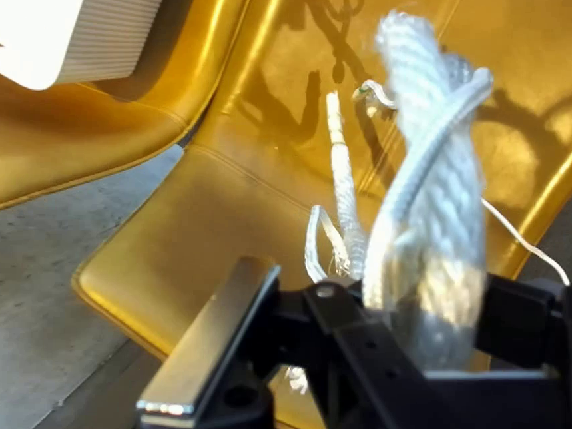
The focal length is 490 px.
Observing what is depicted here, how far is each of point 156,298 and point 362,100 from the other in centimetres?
32.3

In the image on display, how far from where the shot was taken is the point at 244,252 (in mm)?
494

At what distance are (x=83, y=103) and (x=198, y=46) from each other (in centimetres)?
14.6

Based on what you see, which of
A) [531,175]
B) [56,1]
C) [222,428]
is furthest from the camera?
[531,175]

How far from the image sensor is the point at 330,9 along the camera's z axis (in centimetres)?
55.0

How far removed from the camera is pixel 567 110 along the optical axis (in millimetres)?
517

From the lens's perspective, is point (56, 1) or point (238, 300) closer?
point (238, 300)

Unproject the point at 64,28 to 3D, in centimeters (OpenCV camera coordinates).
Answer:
(-19.6, -16.5, 45.5)

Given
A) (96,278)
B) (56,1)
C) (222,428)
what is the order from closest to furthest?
(222,428)
(96,278)
(56,1)

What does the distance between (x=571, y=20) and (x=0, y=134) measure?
586 mm

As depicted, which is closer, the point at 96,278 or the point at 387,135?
the point at 96,278

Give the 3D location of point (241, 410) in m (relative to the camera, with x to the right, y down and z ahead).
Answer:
(-0.008, 0.036, 0.090)

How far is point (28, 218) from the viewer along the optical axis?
758 mm

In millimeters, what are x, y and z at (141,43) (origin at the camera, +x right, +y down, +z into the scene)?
(-165, -198, 583)

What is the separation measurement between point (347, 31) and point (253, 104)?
0.138 metres

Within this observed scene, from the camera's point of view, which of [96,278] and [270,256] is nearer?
[96,278]

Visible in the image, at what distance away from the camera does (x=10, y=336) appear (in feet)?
1.895

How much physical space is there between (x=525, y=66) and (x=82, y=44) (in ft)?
1.495

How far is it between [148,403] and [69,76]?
46.5 cm

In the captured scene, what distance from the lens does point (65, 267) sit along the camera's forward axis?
2.354 feet

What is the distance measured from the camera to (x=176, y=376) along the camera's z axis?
0.096 meters

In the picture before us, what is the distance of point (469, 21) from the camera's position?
1.722ft

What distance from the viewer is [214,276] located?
44.7 cm
